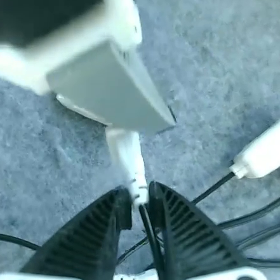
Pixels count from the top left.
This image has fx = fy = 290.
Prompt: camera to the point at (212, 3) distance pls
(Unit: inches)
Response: 9.1 inches

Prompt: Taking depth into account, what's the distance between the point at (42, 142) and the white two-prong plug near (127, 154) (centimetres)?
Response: 9.1 centimetres

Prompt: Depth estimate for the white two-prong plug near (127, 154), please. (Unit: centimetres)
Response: 13.7 centimetres

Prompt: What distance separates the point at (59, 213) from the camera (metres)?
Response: 0.193 metres

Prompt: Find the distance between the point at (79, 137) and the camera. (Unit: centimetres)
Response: 20.4 centimetres

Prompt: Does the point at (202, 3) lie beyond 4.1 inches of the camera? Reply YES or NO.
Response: YES

